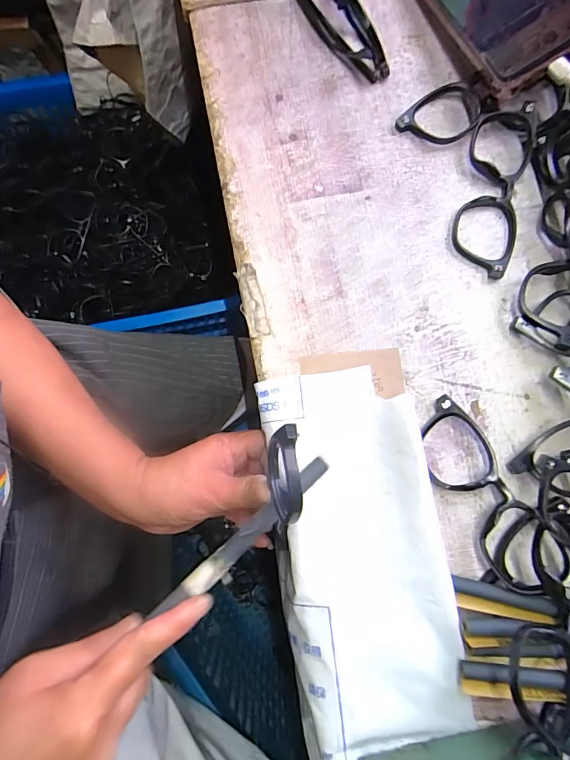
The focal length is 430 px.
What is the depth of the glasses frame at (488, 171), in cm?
32.8
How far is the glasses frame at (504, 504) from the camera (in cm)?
28.6
